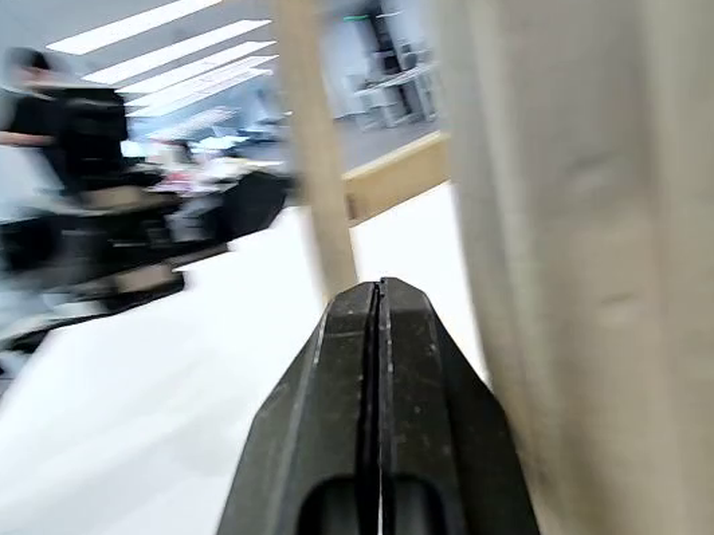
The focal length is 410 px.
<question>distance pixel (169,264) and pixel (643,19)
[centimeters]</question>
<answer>About 22.1 cm.</answer>
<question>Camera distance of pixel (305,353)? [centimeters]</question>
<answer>About 6.9 cm.</answer>
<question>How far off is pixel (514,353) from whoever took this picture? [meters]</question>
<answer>About 0.073 m.</answer>
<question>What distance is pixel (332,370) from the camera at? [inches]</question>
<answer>About 2.5 in.</answer>
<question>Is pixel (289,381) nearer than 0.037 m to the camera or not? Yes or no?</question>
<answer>No.</answer>
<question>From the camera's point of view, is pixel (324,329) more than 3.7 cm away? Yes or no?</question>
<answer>Yes.</answer>
